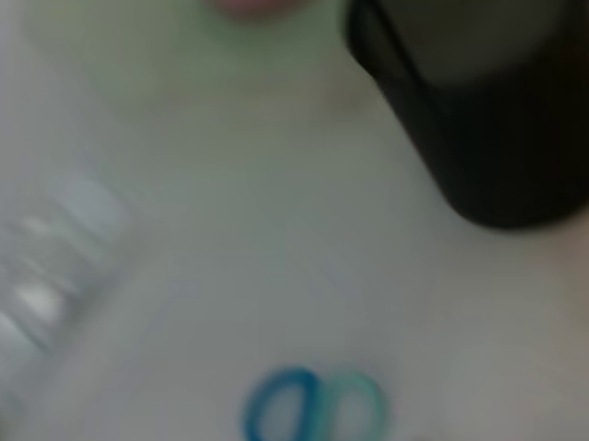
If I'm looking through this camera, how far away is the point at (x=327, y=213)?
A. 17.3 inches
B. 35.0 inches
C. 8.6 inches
A
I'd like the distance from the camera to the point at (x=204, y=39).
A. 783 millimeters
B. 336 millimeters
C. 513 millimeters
C
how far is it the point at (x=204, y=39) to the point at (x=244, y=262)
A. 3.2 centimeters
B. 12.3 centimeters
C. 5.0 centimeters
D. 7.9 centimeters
B
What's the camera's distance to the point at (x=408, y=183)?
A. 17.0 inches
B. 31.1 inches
A
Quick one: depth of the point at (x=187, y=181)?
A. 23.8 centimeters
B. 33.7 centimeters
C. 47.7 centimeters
C
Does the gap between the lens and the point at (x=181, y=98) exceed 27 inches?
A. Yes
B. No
B
